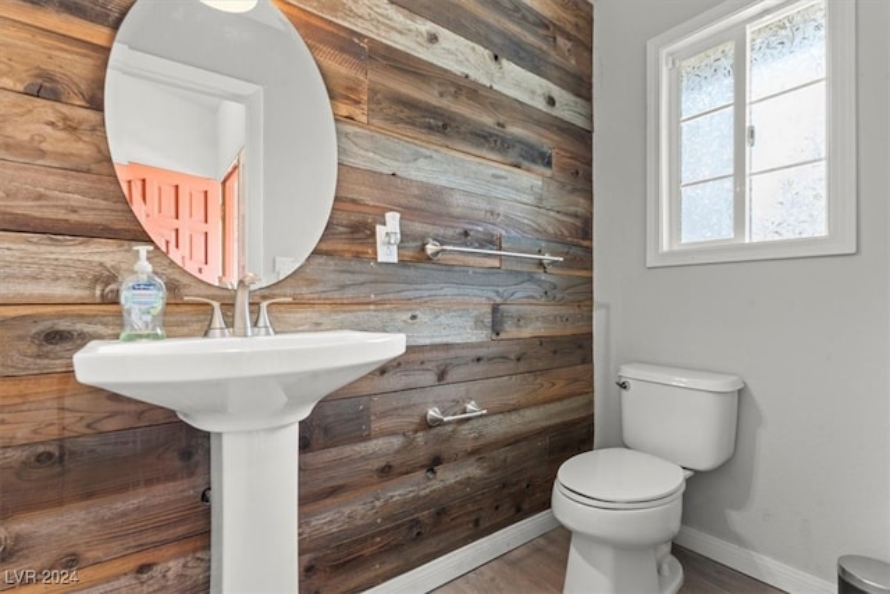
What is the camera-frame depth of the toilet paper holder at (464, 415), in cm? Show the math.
Edges: (425, 421), (486, 409)
Real size parallel to the image plane ≈ 21.5 cm
Apparent size = sqrt((486 - 425)^2 + (421 - 409)^2) = 62 px
Focal length ≈ 460 px
Depth = focal length * real size / apparent size = 460 * 21.5 / 62 = 159.5 cm
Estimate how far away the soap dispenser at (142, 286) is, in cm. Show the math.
Edges: (141, 244), (143, 340)
Real size parallel to the image plane ≈ 20.9 cm
Apparent size = sqrt((143 - 141)^2 + (340 - 244)^2) = 96 px
Depth = focal length * real size / apparent size = 460 * 20.9 / 96 = 100.1 cm
